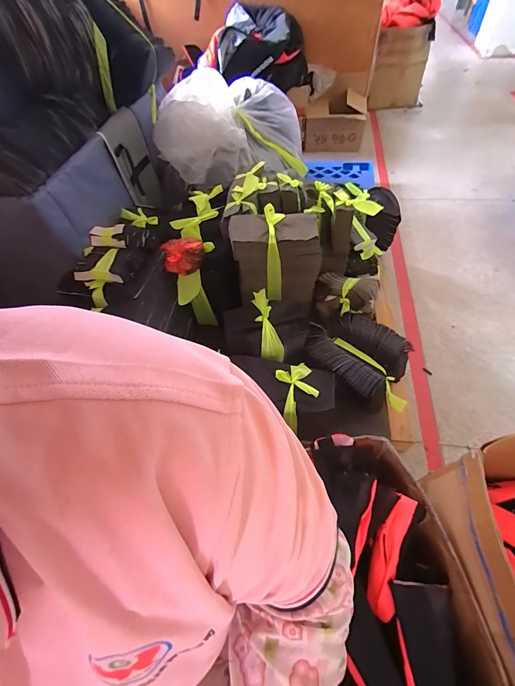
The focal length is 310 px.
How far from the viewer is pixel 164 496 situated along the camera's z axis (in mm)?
128

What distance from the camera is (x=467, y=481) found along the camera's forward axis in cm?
63.5

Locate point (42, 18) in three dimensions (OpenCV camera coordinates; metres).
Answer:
(-0.766, -1.157, 1.123)

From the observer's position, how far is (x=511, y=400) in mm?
1376

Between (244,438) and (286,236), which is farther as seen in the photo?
(286,236)

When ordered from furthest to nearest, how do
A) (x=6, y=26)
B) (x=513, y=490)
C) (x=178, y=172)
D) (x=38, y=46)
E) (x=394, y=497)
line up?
(x=178, y=172) > (x=38, y=46) > (x=6, y=26) > (x=513, y=490) > (x=394, y=497)

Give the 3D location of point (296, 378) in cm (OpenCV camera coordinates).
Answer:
(12.9, 12.0, 105.1)

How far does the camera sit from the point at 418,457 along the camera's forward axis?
1.251 metres

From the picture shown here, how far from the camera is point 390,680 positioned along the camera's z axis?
558 millimetres

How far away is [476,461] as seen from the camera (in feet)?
2.076

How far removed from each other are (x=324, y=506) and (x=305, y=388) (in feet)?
2.593

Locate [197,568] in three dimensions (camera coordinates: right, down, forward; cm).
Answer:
(-2.9, 11.0, 15.4)

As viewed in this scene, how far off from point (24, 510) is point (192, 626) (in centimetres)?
12.8

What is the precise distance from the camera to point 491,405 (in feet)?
4.504

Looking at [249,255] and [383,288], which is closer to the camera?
[249,255]

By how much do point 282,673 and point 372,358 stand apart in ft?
3.728

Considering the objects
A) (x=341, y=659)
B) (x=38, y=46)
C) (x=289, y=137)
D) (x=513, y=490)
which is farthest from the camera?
(x=289, y=137)

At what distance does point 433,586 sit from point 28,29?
78.89 inches

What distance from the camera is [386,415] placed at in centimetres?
120.6

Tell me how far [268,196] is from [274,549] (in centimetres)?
145.8

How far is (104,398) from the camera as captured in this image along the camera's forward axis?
0.124 m

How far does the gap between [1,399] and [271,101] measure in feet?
7.706
